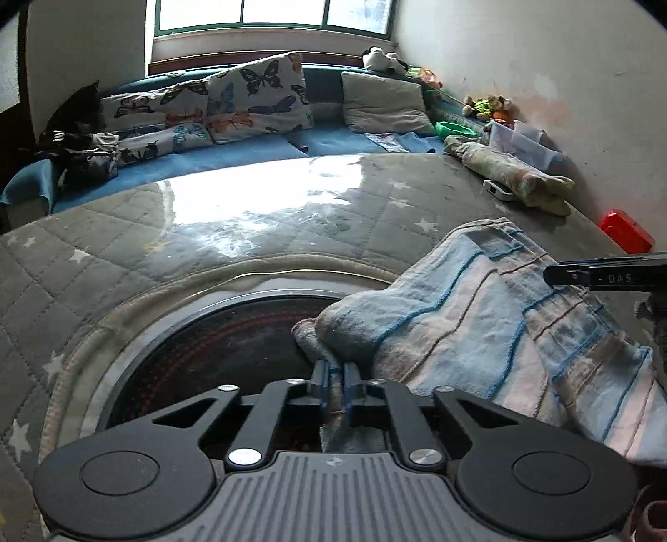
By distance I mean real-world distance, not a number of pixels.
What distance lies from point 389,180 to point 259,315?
0.255m

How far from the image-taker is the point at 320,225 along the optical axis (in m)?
0.273

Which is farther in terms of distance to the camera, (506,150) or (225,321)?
(506,150)

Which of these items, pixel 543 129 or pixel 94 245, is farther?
pixel 543 129

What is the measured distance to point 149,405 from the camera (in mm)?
140

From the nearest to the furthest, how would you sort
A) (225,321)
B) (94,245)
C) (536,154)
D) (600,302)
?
(225,321) → (94,245) → (600,302) → (536,154)

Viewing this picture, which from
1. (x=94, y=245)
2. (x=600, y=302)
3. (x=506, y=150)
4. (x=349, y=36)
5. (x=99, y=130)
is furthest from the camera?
(x=349, y=36)

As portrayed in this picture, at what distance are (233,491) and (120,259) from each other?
239 millimetres

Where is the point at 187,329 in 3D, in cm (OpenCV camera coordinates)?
(-9.6, 2.4, 18.0)

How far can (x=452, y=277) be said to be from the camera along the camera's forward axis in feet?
0.690

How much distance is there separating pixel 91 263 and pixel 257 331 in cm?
17.2

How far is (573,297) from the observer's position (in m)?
0.237

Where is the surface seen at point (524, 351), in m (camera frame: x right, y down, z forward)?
(0.093, 0.029, 0.132)

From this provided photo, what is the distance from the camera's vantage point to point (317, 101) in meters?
1.606

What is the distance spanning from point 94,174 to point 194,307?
1203mm

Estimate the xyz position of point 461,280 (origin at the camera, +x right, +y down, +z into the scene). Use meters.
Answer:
(0.086, -0.008, 0.203)

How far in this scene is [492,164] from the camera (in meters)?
0.405

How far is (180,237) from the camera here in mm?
240

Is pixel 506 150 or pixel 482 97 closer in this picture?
pixel 506 150

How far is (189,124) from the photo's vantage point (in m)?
1.244

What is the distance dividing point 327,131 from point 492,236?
1.513m

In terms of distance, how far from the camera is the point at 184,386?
0.154m

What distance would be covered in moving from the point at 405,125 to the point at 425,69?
2.658 ft
